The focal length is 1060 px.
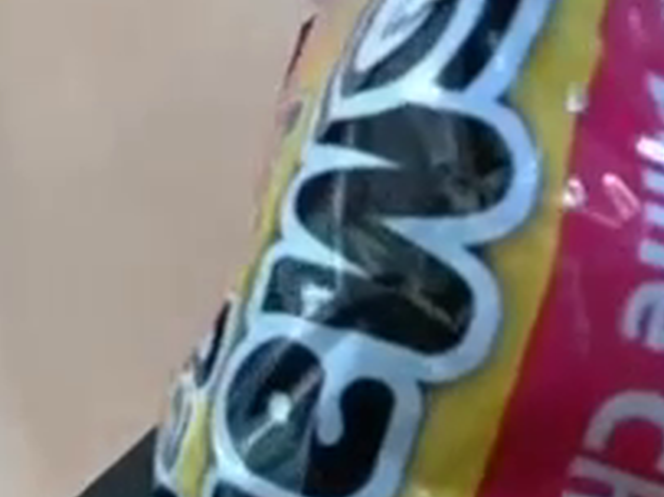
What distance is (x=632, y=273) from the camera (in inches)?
2.65

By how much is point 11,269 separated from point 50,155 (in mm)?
35

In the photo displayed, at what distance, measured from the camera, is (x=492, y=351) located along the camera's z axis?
0.215 ft

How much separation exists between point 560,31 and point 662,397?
24 millimetres

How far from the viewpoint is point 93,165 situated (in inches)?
11.09

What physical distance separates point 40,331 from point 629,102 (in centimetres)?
21.6

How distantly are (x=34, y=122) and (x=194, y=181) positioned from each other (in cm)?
6.3

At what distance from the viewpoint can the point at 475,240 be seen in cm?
6.7

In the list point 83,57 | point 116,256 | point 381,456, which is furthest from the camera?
point 83,57

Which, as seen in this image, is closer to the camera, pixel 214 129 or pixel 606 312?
pixel 606 312

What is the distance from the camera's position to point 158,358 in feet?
0.81

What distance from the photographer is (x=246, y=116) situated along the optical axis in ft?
0.89

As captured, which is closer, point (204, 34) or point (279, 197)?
point (279, 197)

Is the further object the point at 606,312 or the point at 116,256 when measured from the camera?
the point at 116,256

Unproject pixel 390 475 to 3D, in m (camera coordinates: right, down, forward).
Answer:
(0.003, 0.014, 0.065)

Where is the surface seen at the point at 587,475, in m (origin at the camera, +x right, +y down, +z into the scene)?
(0.015, 0.014, 0.065)

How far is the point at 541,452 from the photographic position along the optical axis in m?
0.07

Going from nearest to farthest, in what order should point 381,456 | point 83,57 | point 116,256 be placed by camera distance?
point 381,456, point 116,256, point 83,57

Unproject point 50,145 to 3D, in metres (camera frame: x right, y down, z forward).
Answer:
(-0.079, -0.029, 0.292)

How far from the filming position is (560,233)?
2.63 inches

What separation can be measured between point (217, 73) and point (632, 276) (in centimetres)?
22.4

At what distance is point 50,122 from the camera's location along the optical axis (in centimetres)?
29.6
